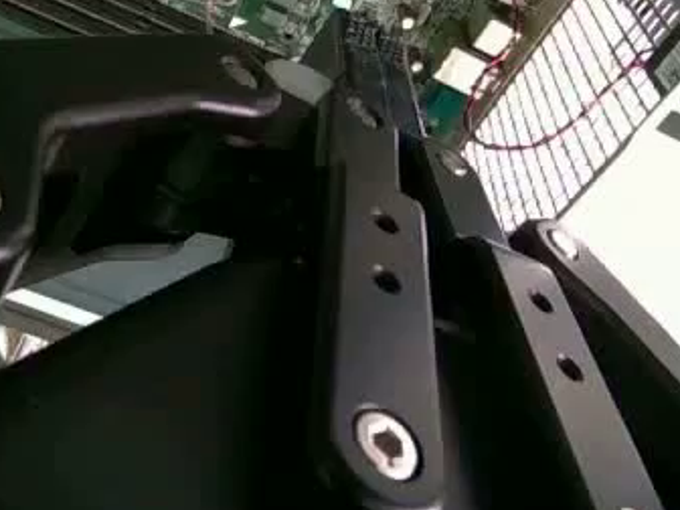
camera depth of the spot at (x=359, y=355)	7.8 centimeters
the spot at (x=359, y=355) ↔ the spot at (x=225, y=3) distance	29.4 centimeters
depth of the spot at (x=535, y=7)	32.7 centimeters
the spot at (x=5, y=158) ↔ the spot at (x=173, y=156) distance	3.3 centimeters
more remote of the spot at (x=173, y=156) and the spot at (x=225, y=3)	The spot at (x=225, y=3)
